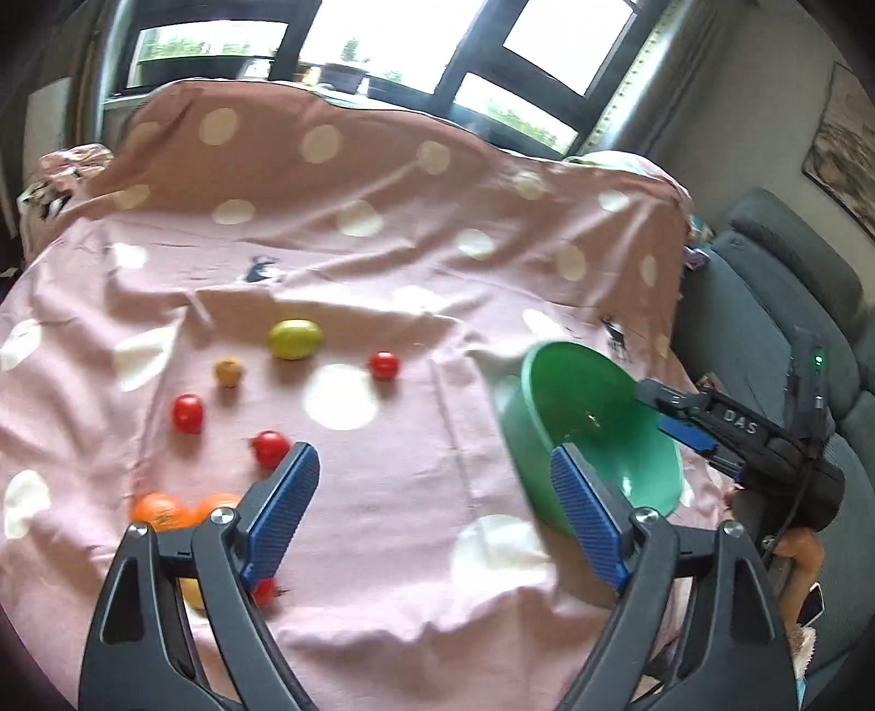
**Question:** Tell me if the yellow-green fruit located at 296,339 would slide into a 7 cm opening without touching the sides. Answer yes or no.
**Answer:** Yes

**Question:** how far between the bowl located at 580,394 and the yellow-green fruit located at 296,339
**Answer:** 30.7 cm

**Question:** Find the depth of the small brownish fruit located at 228,372.
**Answer:** 22.7 cm

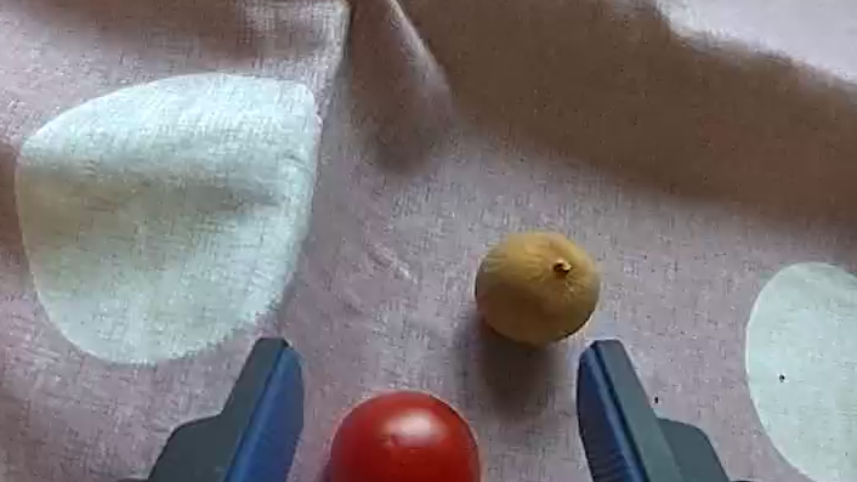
**Question:** how far between the round red tomato located at 404,469 and the small yellowish fruit located at 538,287
**Answer:** 4.8 cm

**Question:** Find the depth of the round red tomato located at 404,469.
**Answer:** 12.6 cm

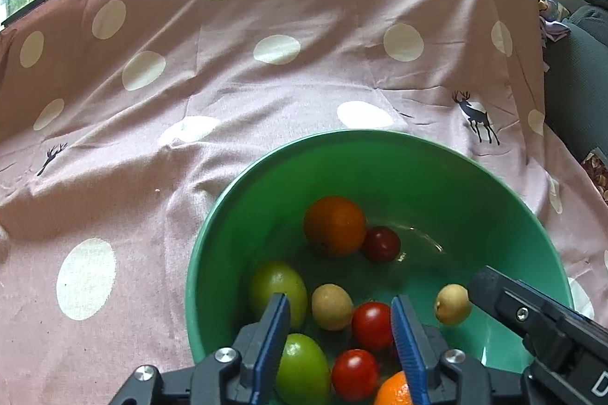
**Question:** how far between the brown oval fruit located at 331,306 and the large orange located at 334,226
**Answer:** 5.2 cm

**Question:** Find the depth of the large orange located at 334,226.
**Answer:** 18.0 cm

